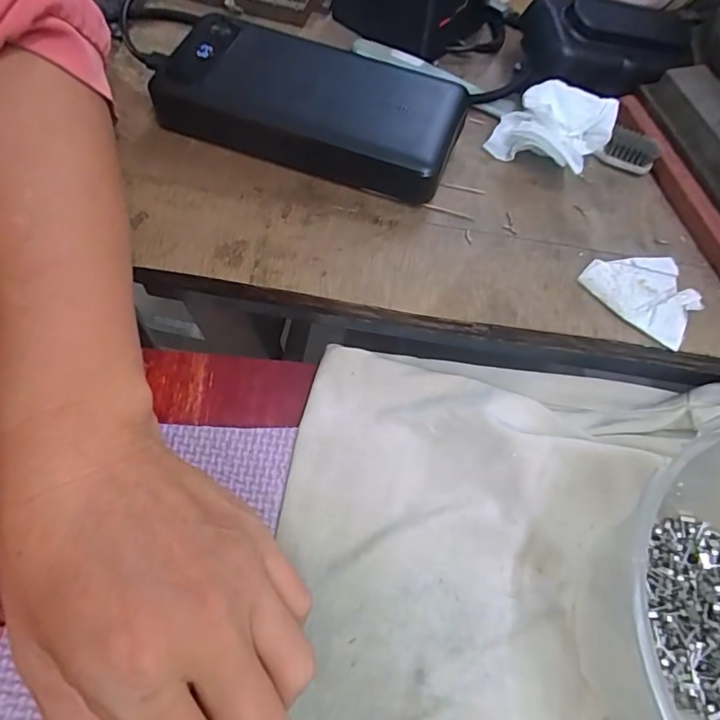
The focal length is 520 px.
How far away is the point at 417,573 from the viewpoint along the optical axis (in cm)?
21.4

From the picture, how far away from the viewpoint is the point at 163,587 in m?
0.147

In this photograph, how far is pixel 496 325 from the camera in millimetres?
243

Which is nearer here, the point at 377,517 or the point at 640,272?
the point at 377,517

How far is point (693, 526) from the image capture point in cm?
23.6

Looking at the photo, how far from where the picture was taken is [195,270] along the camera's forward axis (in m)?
0.245

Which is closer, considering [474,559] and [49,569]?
[49,569]

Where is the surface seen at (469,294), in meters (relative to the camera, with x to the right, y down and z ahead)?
(0.052, -0.031, 0.248)

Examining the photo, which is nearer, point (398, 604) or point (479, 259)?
point (398, 604)

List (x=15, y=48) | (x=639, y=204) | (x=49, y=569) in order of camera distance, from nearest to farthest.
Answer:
1. (x=49, y=569)
2. (x=15, y=48)
3. (x=639, y=204)

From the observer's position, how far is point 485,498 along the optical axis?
221mm

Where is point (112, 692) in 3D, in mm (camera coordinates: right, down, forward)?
(-62, 83, 130)

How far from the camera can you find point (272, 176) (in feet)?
0.897

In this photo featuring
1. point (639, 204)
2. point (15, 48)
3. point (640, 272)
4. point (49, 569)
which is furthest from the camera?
point (639, 204)

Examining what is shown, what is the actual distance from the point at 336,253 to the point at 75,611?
178 millimetres

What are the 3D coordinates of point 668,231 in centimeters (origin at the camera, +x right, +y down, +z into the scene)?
(16.3, -6.8, 27.5)

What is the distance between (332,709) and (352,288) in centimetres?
17.1

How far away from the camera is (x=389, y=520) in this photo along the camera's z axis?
0.727 feet

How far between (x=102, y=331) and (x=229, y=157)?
13.4 centimetres

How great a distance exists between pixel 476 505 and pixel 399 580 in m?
0.045

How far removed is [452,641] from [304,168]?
0.230 metres

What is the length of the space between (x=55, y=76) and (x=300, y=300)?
5.27 inches

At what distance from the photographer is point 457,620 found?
0.207 metres
